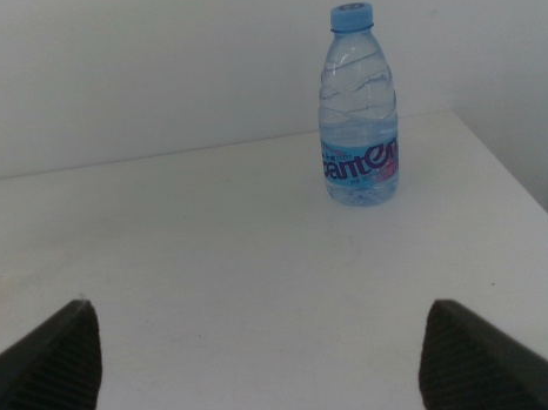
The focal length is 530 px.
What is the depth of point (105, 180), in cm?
60.7
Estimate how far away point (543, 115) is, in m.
0.608
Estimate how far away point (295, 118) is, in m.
0.615
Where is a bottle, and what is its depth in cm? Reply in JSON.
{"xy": [356, 93], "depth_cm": 42.4}
